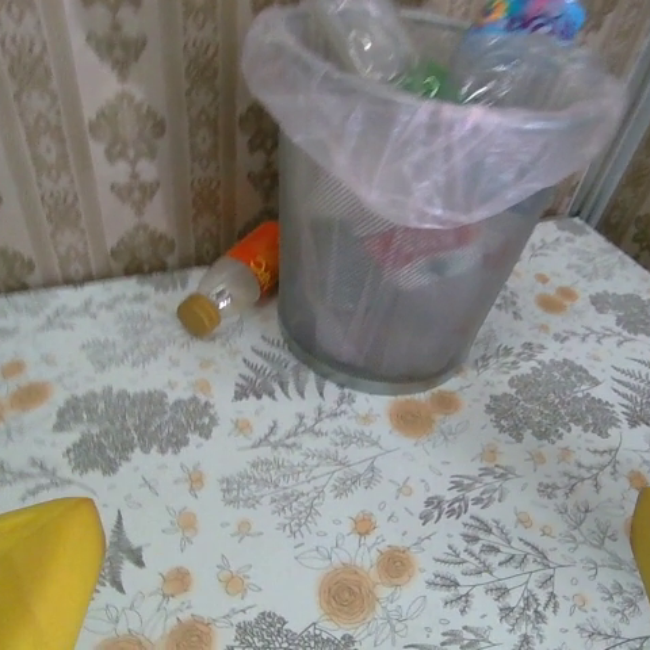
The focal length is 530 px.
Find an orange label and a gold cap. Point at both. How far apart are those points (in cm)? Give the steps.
Orange label: at (256, 249), depth ≈ 55.2 cm
Gold cap: at (199, 314), depth ≈ 50.2 cm
Offset across the image ≈ 8.2 cm
Depth offset = 55.2 - 50.2 = 5.0 cm
Total distance = sqrt(offset across the image^2 + depth offset^2) = sqrt(8.2^2 + 5.0^2) = 9.6 cm
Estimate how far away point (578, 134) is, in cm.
33.9
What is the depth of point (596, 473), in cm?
47.8
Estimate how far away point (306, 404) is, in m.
0.49
